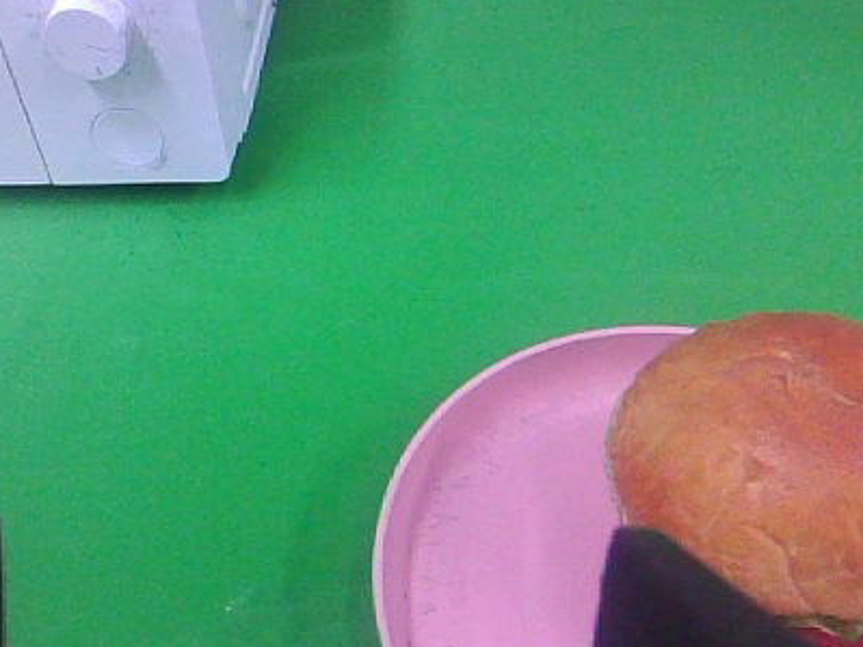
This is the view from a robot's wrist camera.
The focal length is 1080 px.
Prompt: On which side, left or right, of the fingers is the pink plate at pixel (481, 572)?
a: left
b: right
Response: b

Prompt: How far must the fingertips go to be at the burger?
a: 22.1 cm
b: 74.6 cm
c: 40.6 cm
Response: a

